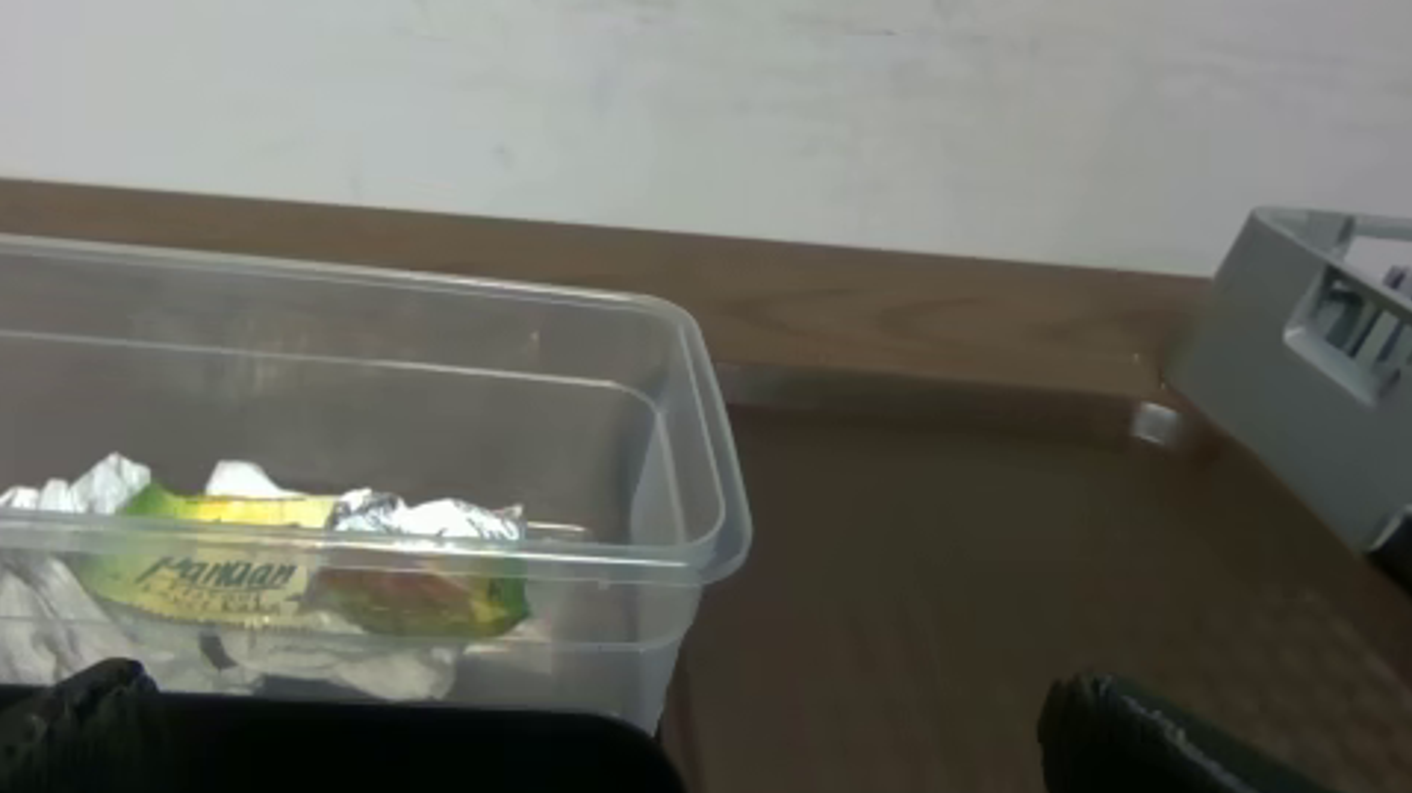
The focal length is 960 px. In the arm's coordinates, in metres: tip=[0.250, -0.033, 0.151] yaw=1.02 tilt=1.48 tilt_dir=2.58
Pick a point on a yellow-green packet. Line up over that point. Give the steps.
Yellow-green packet: pixel (246, 582)
Where the gripper would land: below the picture
Error right in the picture ≈ -0.072 m
Error up in the picture ≈ 0.100 m
Picture right, in the arm's axes = (cos(yaw), sin(yaw)) = (cos(1.02), sin(1.02)) = (0.523, 0.852)
Picture up, in the arm's axes = (-sin(yaw), cos(yaw)) = (-0.852, 0.523)
Move = error right × picture right + error up × picture up = -0.072 × (0.523, 0.852) + 0.100 × (-0.852, 0.523) = (-0.123, -0.009) m
Goal = tip + move = (0.250, -0.033) + (-0.123, -0.009) = (0.127, -0.042) m
Distance to move = √((-0.123)² + (-0.009)²) = 0.123 m
Lined up already (within 0.02 m)? 0.123 ≥ 0.02, so no
